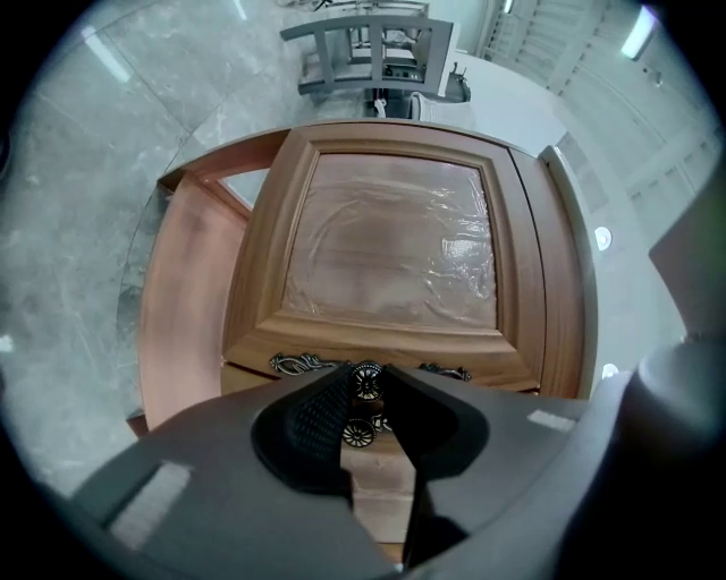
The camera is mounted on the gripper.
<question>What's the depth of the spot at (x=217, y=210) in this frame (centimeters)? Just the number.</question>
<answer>28.8</answer>
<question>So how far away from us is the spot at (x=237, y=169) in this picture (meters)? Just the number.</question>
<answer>0.213</answer>
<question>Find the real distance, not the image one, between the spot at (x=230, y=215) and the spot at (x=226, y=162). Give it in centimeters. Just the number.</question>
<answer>15.9</answer>
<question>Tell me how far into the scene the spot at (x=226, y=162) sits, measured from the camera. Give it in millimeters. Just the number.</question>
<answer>198</answer>
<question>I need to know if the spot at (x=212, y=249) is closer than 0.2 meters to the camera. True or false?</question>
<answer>false</answer>
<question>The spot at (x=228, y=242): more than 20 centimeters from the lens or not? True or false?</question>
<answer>true</answer>
